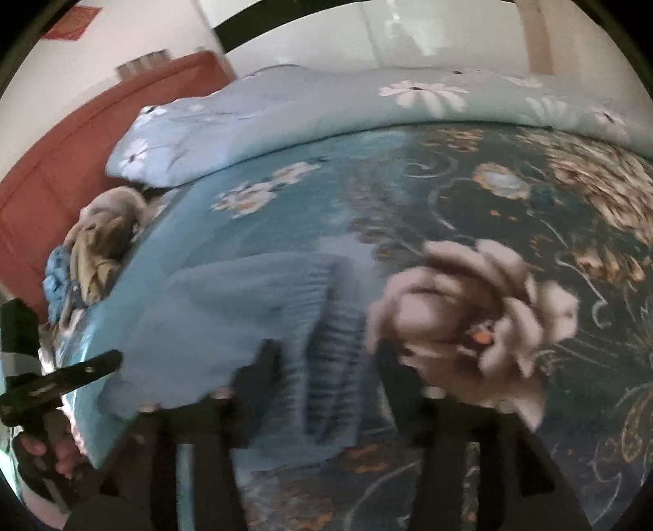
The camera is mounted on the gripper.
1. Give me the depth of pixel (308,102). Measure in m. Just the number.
0.520
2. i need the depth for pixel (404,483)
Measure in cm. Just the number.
9.8
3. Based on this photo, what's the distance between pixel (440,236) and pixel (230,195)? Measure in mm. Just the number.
398
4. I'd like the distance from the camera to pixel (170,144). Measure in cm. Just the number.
66.8
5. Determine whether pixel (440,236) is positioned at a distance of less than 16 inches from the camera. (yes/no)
yes
